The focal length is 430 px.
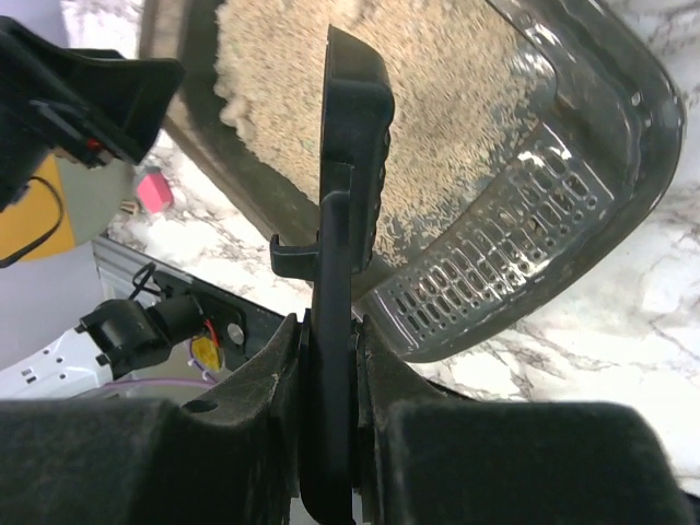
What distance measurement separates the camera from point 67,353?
1.539ft

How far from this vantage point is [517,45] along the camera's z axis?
0.891 feet

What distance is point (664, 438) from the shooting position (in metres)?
0.30

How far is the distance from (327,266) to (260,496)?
0.08 metres

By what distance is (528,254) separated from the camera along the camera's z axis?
0.24 m

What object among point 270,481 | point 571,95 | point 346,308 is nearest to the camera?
point 270,481

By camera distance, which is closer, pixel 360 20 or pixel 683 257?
pixel 683 257

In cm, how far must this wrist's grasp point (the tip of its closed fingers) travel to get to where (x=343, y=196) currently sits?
4.9

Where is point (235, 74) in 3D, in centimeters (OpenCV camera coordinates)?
(-10.3, -16.8, 37.4)

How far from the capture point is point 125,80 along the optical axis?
27.6cm

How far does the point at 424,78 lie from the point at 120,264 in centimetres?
62.3

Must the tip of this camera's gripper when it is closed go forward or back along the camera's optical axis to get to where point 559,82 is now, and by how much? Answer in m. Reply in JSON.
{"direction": "forward", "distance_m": 0.049}

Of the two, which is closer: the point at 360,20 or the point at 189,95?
the point at 360,20

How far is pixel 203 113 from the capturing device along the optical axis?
0.38 m

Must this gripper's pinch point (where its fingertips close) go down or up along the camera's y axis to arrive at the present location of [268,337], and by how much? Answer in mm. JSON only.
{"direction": "down", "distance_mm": 71}

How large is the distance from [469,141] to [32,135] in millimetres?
285

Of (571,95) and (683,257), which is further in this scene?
(683,257)

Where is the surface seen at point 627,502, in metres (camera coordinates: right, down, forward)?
(0.019, 0.016, 0.029)

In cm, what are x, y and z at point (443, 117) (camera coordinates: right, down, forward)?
(6.5, -10.7, 30.9)

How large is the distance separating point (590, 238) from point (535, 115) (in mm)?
104

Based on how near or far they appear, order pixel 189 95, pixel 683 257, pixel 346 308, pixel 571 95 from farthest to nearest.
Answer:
pixel 189 95 > pixel 683 257 > pixel 571 95 > pixel 346 308

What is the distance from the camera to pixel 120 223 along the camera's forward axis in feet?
2.21

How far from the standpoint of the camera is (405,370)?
9.3cm

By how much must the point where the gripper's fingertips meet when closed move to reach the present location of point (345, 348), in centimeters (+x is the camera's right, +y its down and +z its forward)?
(0.4, 0.2, -3.7)

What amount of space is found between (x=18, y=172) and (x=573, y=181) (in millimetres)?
322

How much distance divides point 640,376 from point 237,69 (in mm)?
399

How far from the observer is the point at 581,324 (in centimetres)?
31.1
